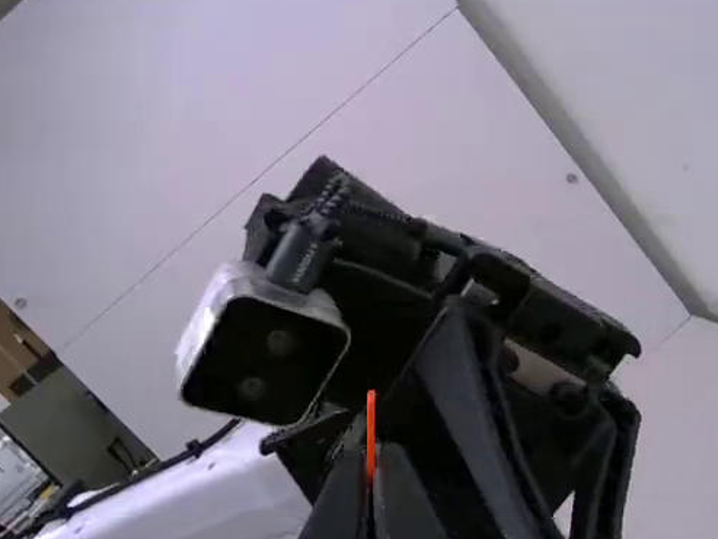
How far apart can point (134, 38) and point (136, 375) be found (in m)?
0.480

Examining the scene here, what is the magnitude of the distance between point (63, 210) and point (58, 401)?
112.2 cm

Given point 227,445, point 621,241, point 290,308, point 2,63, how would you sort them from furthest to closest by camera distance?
point 621,241 → point 2,63 → point 227,445 → point 290,308

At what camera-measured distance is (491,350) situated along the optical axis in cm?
15.2

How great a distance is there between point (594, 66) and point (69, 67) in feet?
2.289

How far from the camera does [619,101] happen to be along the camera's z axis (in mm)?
699

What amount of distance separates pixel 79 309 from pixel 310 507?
2.222ft

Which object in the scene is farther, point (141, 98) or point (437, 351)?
point (141, 98)

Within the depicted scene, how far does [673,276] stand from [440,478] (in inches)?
33.52

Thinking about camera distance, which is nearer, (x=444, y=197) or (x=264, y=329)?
(x=264, y=329)

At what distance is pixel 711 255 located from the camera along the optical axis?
77.0 cm

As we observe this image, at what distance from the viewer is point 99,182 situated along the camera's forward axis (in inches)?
31.94

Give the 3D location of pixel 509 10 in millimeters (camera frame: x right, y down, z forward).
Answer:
(205, -354, 774)

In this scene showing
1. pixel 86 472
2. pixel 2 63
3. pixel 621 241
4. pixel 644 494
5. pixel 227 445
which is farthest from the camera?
pixel 86 472

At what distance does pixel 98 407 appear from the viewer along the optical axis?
1.829 m

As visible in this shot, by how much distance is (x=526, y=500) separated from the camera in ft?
0.400

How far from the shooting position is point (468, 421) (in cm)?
14.3

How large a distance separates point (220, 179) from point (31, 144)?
0.265 m

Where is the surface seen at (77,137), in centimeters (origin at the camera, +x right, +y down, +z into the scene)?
(-39.4, -18.5, 80.2)

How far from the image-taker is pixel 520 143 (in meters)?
0.850

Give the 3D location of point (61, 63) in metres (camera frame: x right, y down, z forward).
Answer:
(-0.410, -0.285, 0.788)

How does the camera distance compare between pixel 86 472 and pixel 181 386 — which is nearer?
pixel 181 386

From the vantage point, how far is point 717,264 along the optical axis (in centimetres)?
77.3
